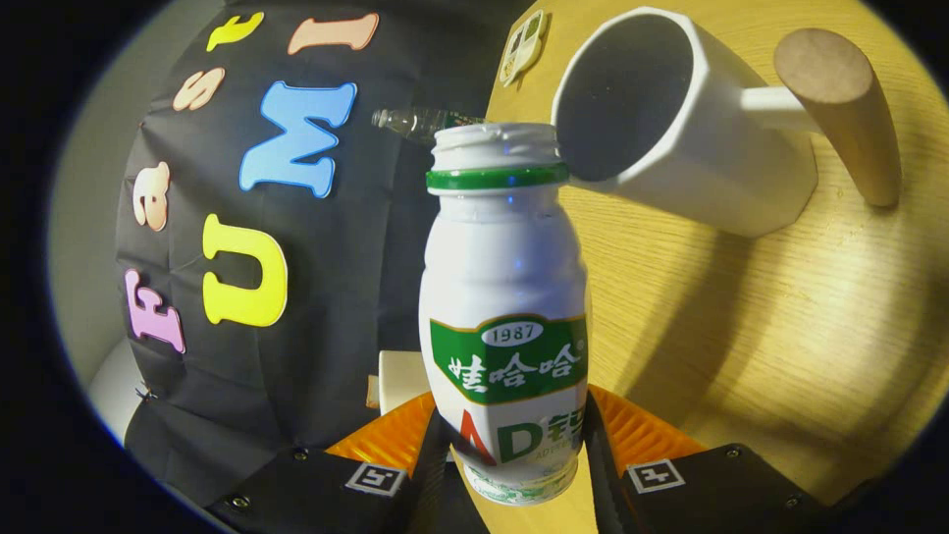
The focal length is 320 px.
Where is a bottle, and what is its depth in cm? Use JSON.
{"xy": [505, 338], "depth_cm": 8.3}
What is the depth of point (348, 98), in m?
0.636
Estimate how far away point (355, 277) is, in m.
0.706
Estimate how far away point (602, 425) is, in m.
0.101
